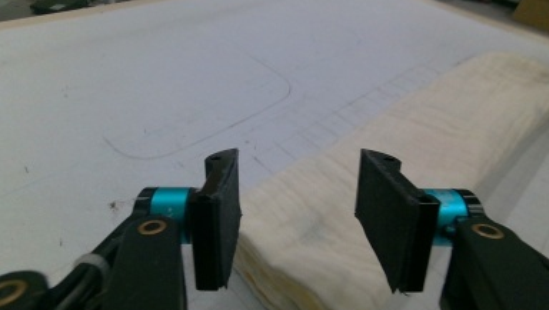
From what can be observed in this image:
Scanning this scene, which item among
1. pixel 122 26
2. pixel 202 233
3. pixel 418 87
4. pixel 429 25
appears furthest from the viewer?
pixel 429 25

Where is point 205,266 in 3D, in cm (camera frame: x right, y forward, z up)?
(-1.6, 7.1, -2.6)

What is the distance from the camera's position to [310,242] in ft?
0.41

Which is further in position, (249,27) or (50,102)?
(249,27)

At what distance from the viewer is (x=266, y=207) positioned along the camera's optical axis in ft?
0.44

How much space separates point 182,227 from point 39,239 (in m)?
0.10

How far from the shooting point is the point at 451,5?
2.69 m

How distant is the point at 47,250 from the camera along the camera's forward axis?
133mm

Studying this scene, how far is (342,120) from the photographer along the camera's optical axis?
22.5 centimetres

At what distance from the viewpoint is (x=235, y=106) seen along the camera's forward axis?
0.22 m

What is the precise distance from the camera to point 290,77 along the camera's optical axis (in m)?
0.26

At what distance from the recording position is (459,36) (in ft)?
1.23

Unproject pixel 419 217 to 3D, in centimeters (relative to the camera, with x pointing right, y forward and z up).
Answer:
(3.2, 6.8, -1.4)

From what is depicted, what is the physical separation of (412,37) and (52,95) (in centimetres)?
35.6

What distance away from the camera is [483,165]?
17.4cm

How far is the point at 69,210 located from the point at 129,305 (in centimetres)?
12.7

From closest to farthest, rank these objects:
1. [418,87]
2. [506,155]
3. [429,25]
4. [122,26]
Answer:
[506,155], [418,87], [122,26], [429,25]

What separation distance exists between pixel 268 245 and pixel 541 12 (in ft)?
10.63

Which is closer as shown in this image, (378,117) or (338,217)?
(338,217)

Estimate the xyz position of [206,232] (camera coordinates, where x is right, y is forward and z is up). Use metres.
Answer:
(-0.016, 0.071, -0.018)

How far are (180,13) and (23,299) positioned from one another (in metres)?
0.34

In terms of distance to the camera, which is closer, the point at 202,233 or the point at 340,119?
the point at 202,233

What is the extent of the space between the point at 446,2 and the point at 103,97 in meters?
3.25
